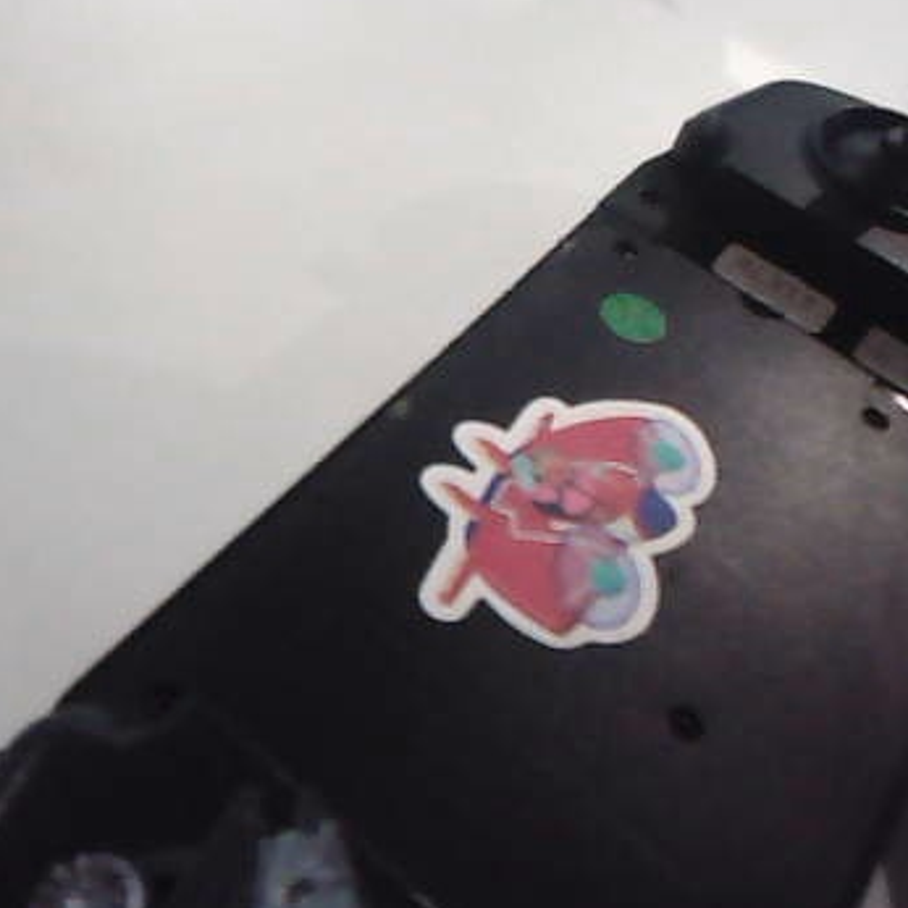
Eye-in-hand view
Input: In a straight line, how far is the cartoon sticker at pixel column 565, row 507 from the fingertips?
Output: Approx. 0.071 m
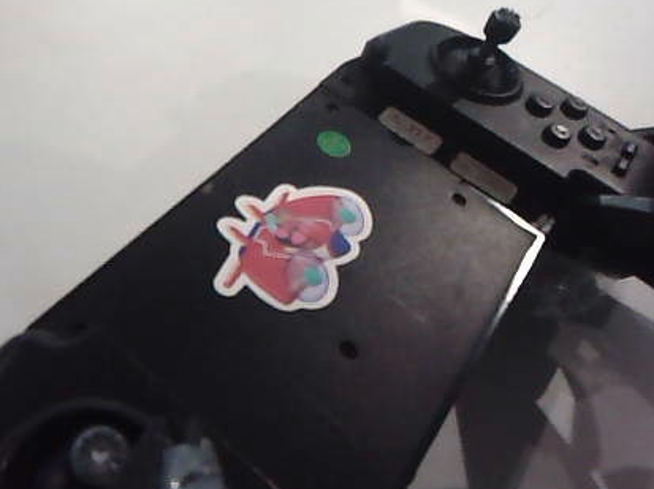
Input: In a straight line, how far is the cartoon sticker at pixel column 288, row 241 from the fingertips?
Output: Approx. 0.091 m
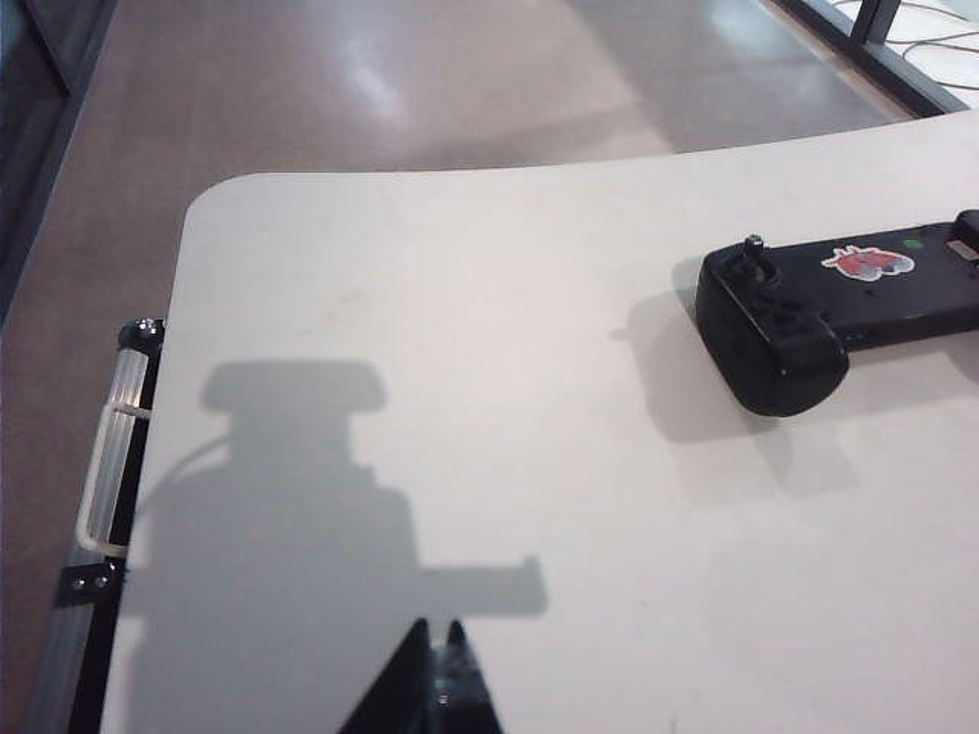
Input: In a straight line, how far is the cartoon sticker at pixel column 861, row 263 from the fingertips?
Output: Approx. 0.388 m
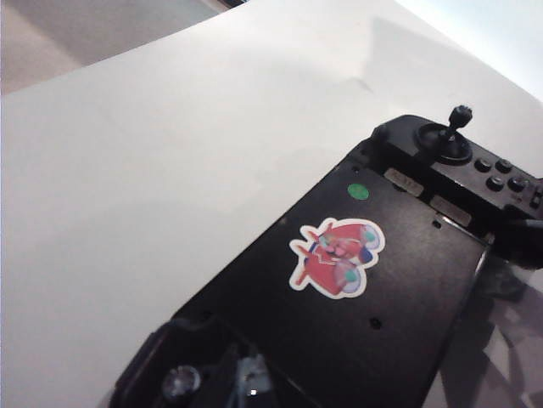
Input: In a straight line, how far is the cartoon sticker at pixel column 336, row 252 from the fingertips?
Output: Approx. 0.071 m
